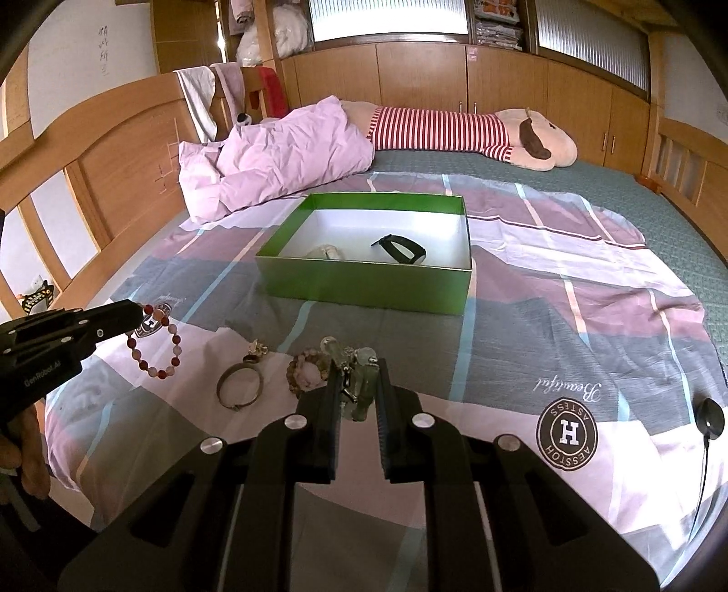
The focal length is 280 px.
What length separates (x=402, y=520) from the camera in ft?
0.575

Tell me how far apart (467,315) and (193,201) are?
2.208 ft

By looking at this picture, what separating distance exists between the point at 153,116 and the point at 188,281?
50.9 cm

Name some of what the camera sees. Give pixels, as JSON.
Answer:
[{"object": "pale green bracelet", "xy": [362, 387]}, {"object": "red bead bracelet", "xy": [154, 344]}, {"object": "brown bead bracelet", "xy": [310, 371]}, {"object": "metal bangle", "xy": [240, 387]}]

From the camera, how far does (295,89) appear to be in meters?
1.030

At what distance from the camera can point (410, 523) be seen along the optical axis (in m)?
0.172

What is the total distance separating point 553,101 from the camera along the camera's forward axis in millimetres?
786

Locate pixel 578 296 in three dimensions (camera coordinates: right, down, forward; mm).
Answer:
(329, 0, 327)

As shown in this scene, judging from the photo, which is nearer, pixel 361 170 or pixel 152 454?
pixel 152 454

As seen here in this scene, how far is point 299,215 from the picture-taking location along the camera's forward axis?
455mm

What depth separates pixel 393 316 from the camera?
0.346 metres

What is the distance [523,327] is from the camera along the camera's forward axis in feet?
1.003

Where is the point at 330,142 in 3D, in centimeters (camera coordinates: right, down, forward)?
(-7.9, -41.2, 67.0)

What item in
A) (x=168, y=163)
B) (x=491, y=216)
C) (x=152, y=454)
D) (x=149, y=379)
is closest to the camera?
(x=152, y=454)

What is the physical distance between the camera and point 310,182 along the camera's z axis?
26.67 inches

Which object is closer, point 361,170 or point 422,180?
point 422,180

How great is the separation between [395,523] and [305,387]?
0.166 metres

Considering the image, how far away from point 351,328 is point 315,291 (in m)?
0.070
